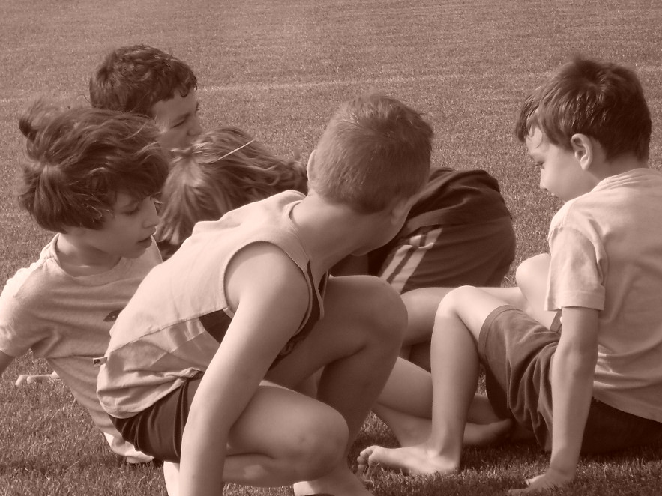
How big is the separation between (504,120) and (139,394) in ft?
41.4

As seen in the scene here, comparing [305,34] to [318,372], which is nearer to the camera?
[318,372]

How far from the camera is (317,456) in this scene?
190 inches

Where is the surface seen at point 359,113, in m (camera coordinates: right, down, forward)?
(0.06, -0.30, 4.79)

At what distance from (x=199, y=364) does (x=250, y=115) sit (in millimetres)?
14260

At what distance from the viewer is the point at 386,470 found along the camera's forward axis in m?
6.12

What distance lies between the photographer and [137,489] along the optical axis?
235 inches

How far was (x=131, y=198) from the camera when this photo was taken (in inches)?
231

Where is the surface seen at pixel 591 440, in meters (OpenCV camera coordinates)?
(0.72, 0.53, 5.86)

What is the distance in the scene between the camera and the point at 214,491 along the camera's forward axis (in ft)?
15.1

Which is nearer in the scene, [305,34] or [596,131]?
[596,131]

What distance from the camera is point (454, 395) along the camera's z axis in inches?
239

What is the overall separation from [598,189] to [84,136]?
1411 mm

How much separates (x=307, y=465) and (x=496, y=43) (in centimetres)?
2191

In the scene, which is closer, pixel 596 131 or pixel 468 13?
pixel 596 131

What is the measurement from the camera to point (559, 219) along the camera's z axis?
219 inches

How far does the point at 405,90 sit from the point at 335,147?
1692cm

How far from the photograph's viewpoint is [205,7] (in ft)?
114

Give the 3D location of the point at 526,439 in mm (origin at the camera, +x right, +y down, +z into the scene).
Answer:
(593, 580, 6448)

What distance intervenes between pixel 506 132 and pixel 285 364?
11461 mm

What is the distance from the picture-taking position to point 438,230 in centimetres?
731
